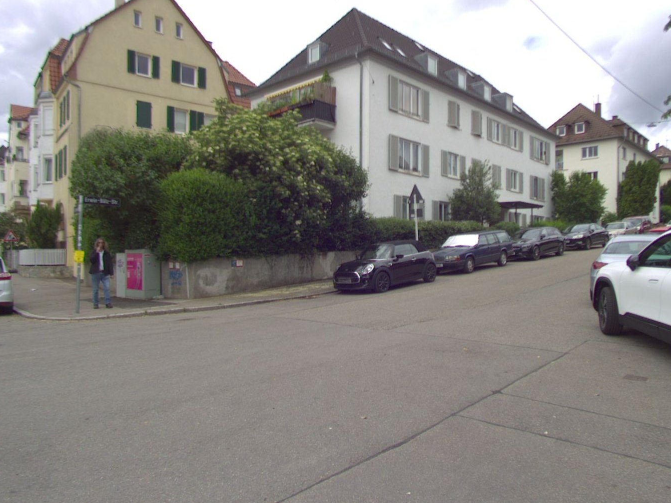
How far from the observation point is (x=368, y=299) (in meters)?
12.3

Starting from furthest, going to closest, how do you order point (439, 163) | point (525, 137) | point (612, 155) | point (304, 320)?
point (612, 155), point (525, 137), point (439, 163), point (304, 320)

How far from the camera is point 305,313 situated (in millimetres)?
10377

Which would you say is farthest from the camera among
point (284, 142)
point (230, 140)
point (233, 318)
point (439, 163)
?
point (439, 163)

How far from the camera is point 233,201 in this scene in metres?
14.9

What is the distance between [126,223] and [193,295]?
4.40 m

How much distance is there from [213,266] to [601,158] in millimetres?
51110

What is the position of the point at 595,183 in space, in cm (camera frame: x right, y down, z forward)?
(1976, -503, 3685)

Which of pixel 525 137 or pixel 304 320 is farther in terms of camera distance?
pixel 525 137

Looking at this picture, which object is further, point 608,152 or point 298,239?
point 608,152

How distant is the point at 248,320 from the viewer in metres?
9.85

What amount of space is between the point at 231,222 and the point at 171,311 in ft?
12.2

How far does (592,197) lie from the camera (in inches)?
1469

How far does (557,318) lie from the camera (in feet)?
27.4

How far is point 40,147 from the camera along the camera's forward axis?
34.9 meters

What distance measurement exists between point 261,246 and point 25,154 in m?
43.4

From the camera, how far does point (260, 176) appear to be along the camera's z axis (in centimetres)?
1586

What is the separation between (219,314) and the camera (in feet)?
36.2

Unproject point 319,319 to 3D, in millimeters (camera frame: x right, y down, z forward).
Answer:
(-297, 1267, 9680)

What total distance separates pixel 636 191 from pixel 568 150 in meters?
9.20

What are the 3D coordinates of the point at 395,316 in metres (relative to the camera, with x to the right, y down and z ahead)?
(1.17, 1.22, 9.63)

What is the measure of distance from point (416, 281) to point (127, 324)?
878 centimetres

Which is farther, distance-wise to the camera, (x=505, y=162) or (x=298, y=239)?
(x=505, y=162)
